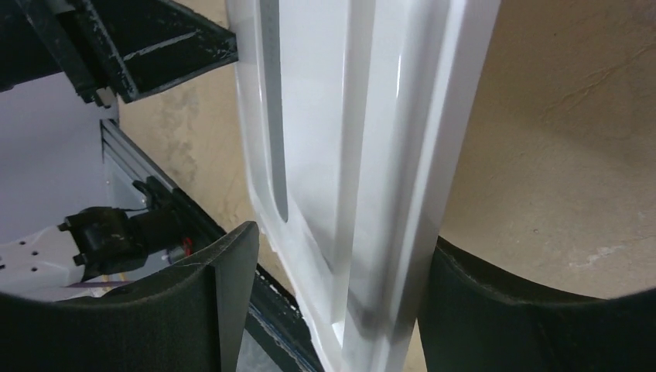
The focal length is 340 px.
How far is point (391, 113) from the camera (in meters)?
0.094

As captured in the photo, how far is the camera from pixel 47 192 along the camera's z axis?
0.638m

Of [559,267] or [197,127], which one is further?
[197,127]

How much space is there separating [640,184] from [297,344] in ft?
1.192

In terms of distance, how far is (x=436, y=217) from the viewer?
0.099 metres

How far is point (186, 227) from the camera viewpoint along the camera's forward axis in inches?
20.11

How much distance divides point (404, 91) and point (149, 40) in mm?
181

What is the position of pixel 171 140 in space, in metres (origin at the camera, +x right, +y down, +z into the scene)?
(-0.242, -0.076, 0.496)

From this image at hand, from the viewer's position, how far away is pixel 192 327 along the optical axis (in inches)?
3.13

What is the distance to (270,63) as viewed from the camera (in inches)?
7.31

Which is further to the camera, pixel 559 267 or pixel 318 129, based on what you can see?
pixel 559 267

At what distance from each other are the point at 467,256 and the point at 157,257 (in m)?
0.542

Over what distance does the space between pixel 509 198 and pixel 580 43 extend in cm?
9.7

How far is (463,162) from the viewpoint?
0.237 meters

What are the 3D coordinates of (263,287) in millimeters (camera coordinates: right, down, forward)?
(-90, 121, 428)

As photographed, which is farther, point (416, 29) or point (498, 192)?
point (498, 192)

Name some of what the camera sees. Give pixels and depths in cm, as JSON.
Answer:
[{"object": "lid", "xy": [325, 116], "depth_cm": 14.0}]

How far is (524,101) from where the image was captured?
0.671 feet
